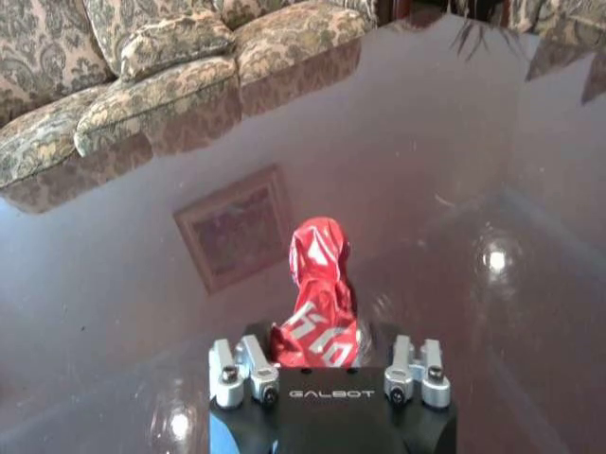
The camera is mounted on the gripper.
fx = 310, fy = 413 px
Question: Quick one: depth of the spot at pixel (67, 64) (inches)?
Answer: 55.0 inches

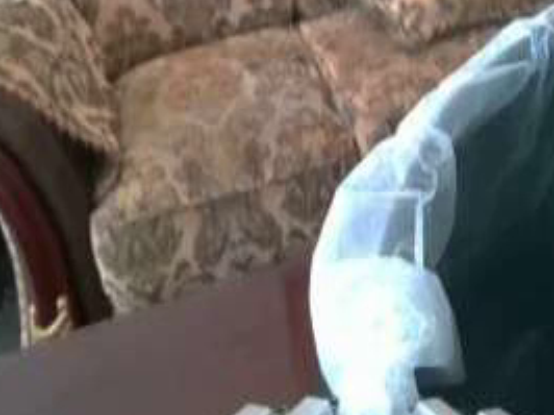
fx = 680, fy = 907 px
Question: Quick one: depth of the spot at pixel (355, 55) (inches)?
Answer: 61.0 inches

